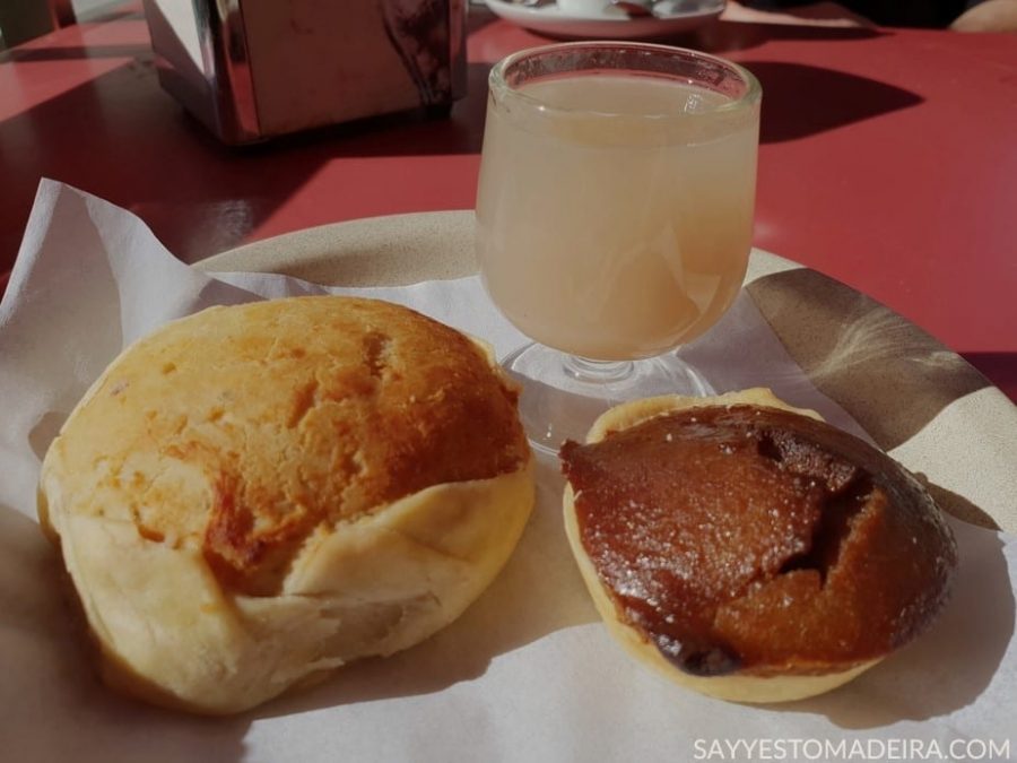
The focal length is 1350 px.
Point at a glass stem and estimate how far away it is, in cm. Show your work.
Pixel: (597, 370)
Endpoints: (563, 366), (632, 373)
Size in the image = √((632 − 563)² + (373 − 366)²) = 69 px
Actual size ≈ 1.6 cm
Depth = focal length × actual size / size in the image = 1350 × 1.6 / 69 = 31.3 cm
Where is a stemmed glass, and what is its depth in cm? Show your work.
Pixel: (613, 218)
Endpoints: (579, 439), (640, 45)
Size in the image = √((640 − 579)² + (439 − 45)²) = 399 px
Actual size ≈ 8.0 cm
Depth = focal length × actual size / size in the image = 1350 × 8.0 / 399 = 27.1 cm
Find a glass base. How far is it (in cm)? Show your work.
Pixel: (588, 390)
Endpoints: (520, 399), (701, 374)
Size in the image = √((701 − 520)² + (399 − 374)²) = 183 px
Actual size ≈ 4.1 cm
Depth = focal length × actual size / size in the image = 1350 × 4.1 / 183 = 30.2 cm
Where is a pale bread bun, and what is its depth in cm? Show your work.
Pixel: (284, 494)
Endpoints: (70, 572), (514, 409)
Size in the image = √((514 − 70)² + (572 − 409)²) = 473 px
Actual size ≈ 7.9 cm
Depth = focal length × actual size / size in the image = 1350 × 7.9 / 473 = 22.5 cm
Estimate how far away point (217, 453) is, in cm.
22.3
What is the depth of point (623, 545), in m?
0.229
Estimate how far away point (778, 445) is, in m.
0.233
